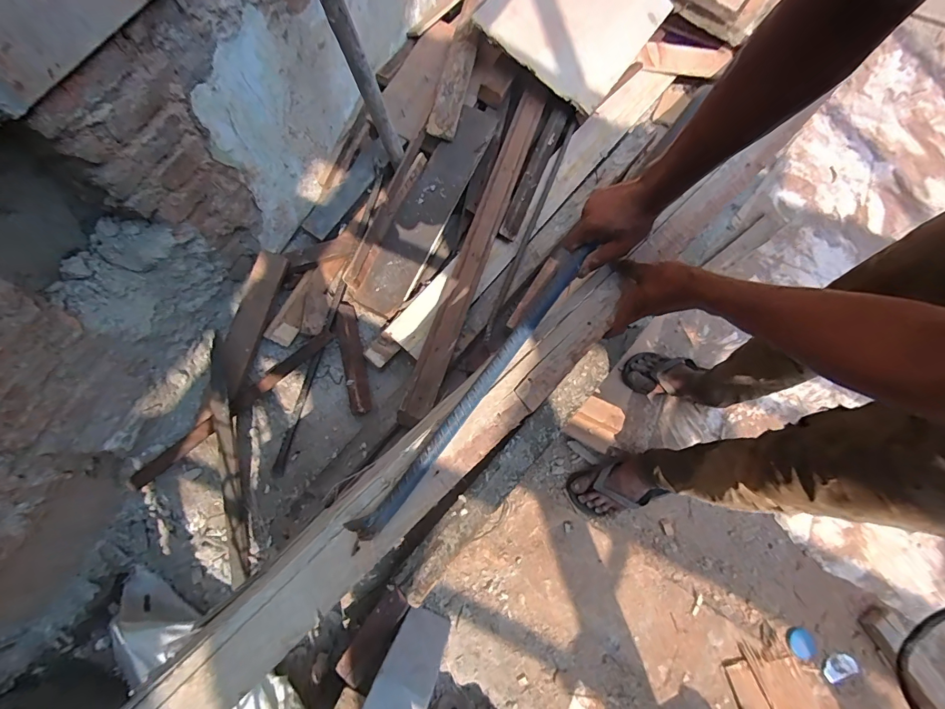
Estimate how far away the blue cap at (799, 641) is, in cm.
86.1
